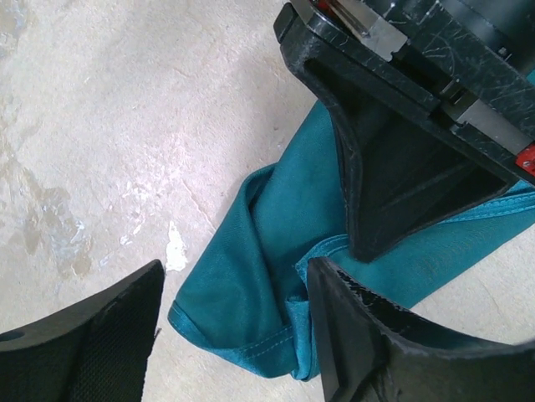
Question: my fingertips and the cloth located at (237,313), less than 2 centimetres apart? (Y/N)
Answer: N

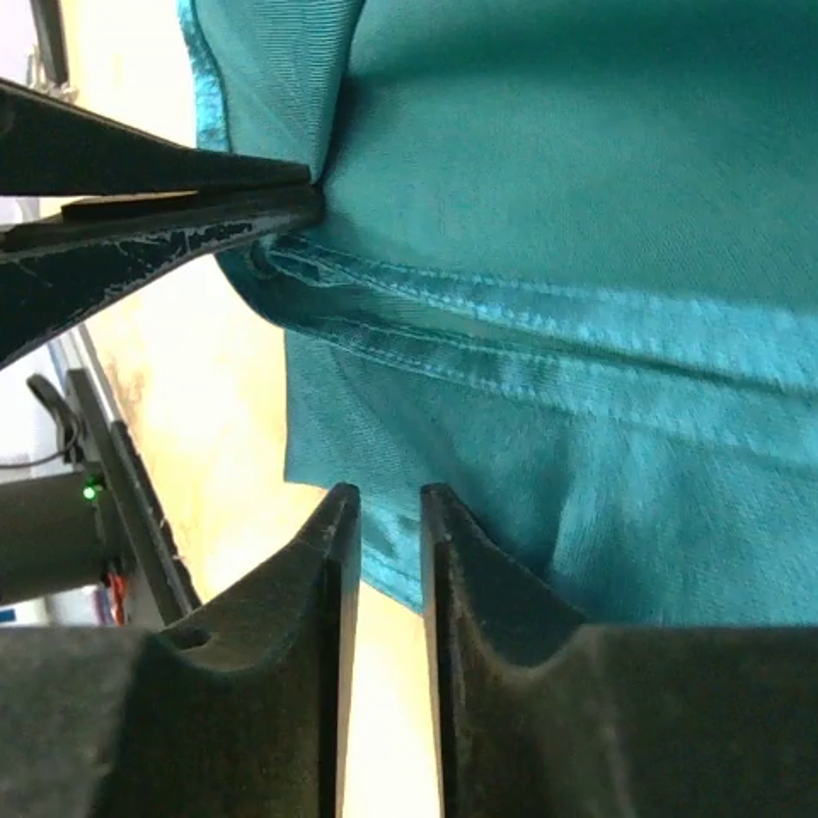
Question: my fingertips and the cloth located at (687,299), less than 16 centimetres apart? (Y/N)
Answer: Y

